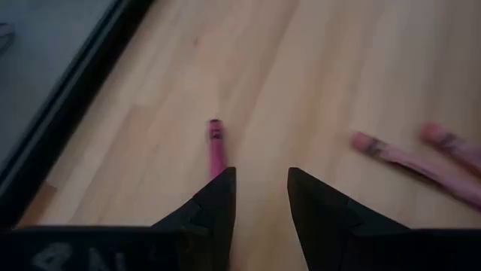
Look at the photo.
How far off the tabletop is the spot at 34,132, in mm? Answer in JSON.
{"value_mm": 16}

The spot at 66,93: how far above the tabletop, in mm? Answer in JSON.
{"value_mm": 16}

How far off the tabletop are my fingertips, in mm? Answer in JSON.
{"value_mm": 27}

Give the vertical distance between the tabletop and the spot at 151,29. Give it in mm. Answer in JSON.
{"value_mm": 0}

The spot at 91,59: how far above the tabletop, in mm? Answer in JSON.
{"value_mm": 15}

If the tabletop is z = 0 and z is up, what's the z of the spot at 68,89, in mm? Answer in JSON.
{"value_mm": 16}

